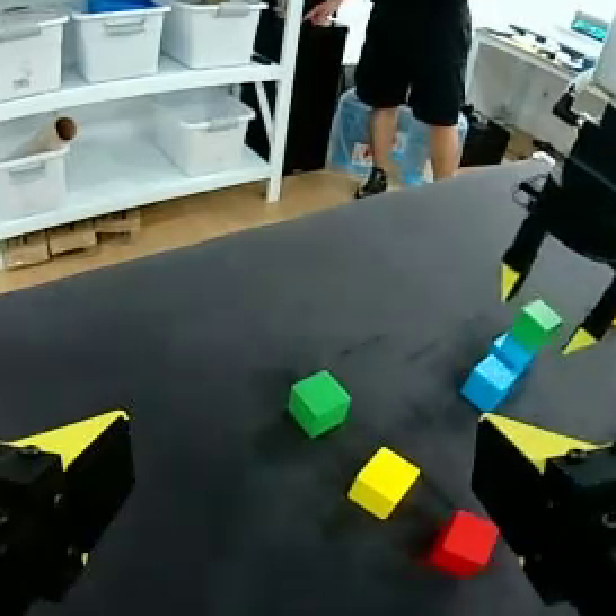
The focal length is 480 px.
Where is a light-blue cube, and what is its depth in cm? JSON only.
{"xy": [493, 377], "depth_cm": 33.5}
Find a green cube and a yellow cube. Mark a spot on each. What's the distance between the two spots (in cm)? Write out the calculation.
Green cube: at (317, 400), depth ≈ 30.4 cm
Yellow cube: at (386, 474), depth ≈ 26.3 cm
Offset across the image ≈ 5.6 cm
Depth offset = 30.4 - 26.3 = 4.1 cm
Distance = √(offset across the image² + depth offset²) = √(5.6² + 4.1²) = 6.9 cm
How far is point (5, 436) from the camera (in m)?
0.26
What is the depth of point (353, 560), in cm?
23.9
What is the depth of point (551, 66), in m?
2.10
